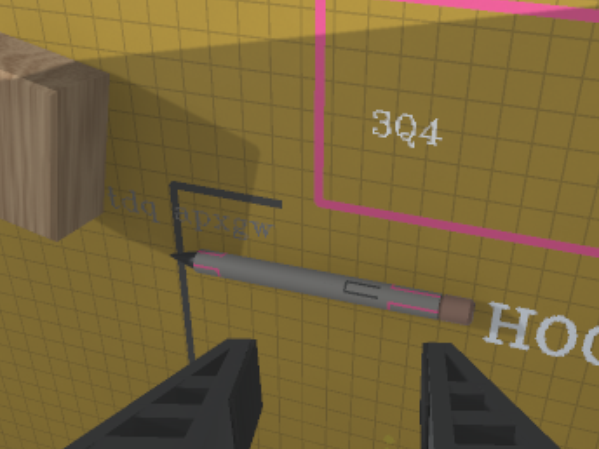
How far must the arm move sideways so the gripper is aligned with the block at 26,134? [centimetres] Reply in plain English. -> I need to move sideways to line up with the block at 26,134, and the move is 8.6 centimetres left.
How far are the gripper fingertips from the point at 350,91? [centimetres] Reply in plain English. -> The Euclidean distance from the gripper fingertips to the point at 350,91 is 7.6 centimetres.
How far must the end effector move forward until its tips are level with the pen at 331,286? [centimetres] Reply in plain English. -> The approach depth from the fingertips to the pen at 331,286 is about 6.5 centimetres.
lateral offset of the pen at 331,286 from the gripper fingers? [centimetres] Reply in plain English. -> The left/right displacement of the pen at 331,286 relative to the tool tip is 0.9 centimetres left.
